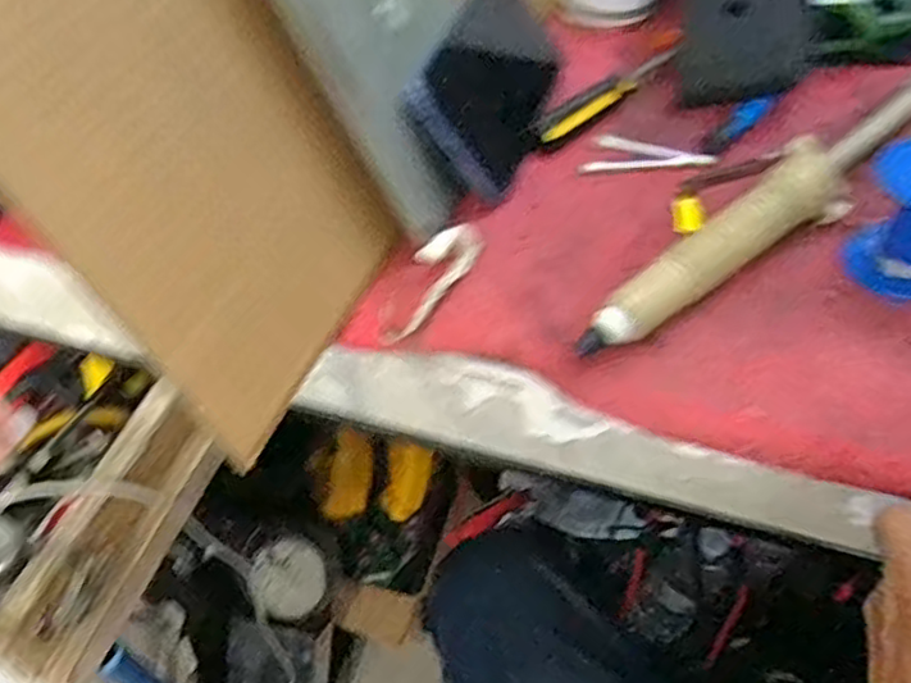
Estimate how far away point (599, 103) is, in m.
0.479
